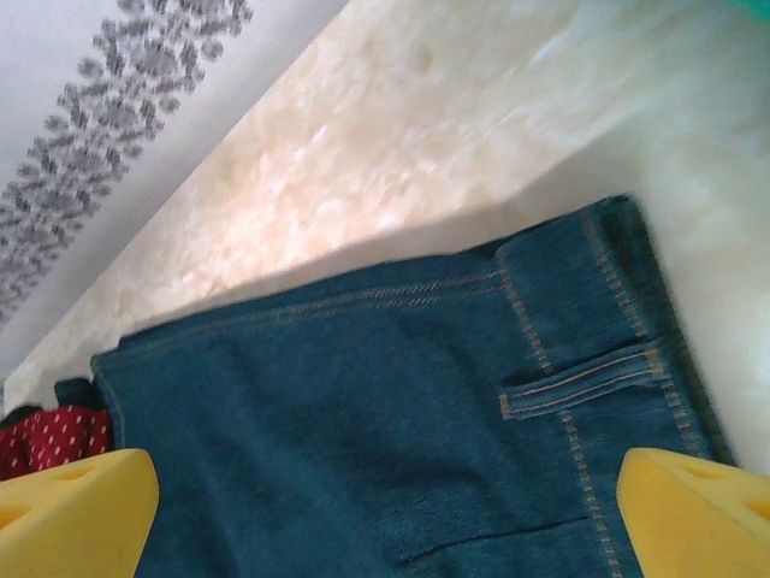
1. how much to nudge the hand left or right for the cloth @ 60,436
That's 267 mm to the left.
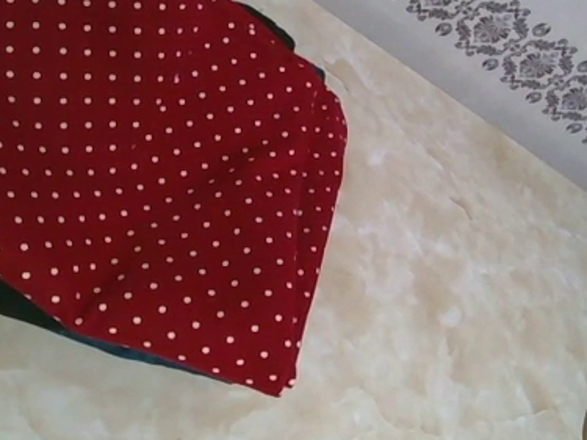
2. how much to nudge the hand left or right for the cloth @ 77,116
That's 97 mm to the left.
